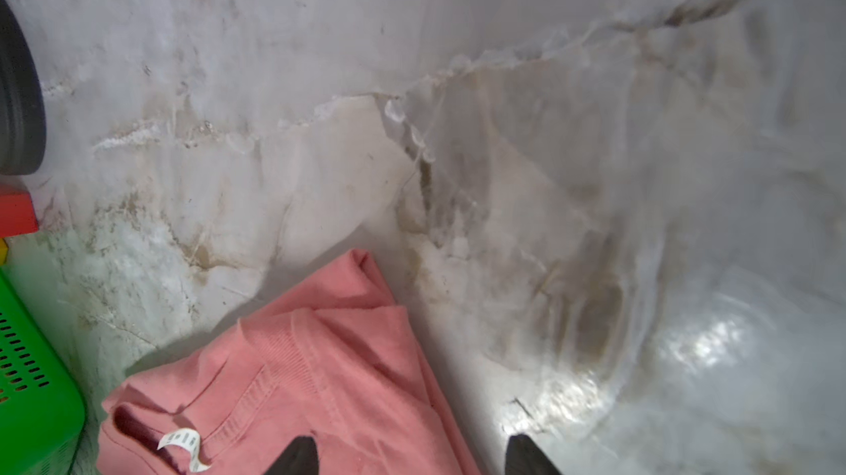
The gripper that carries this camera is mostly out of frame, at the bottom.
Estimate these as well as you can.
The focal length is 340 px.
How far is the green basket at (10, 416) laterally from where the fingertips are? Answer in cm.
30.9 centimetres to the left
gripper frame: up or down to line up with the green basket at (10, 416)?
down
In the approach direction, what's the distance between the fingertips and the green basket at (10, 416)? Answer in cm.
11.7 centimetres
